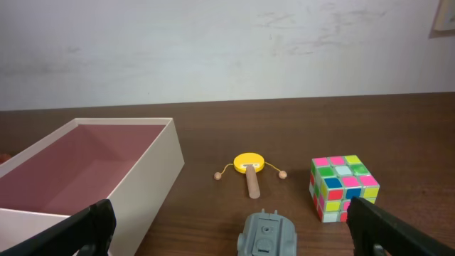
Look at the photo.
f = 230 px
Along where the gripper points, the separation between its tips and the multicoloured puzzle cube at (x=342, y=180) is 14 centimeters.
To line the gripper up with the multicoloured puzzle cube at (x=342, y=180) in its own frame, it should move 13 centimeters right and 9 centimeters down.
